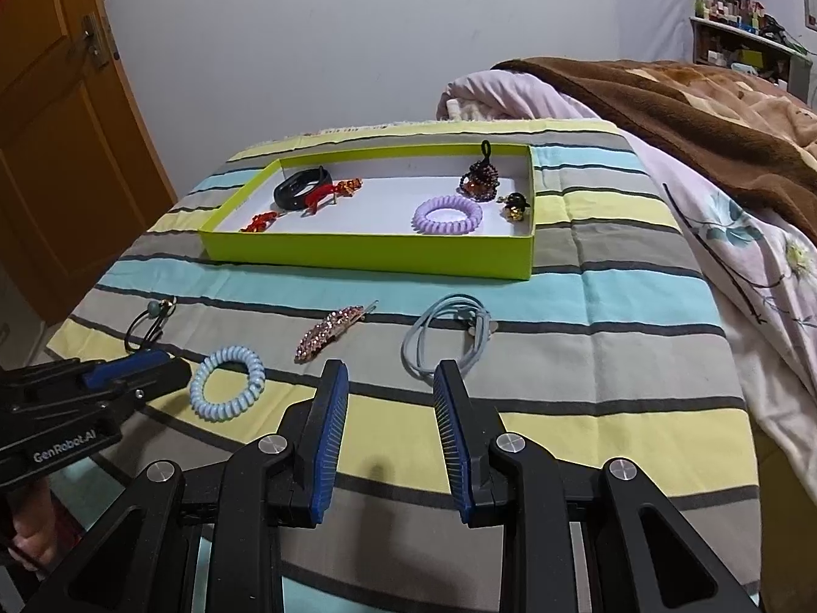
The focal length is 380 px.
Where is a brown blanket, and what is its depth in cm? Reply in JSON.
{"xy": [657, 102], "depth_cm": 46.8}
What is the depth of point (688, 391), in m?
0.14
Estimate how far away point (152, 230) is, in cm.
41.5
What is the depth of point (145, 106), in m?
1.09
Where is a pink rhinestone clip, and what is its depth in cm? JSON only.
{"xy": [337, 321], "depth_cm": 22.6}
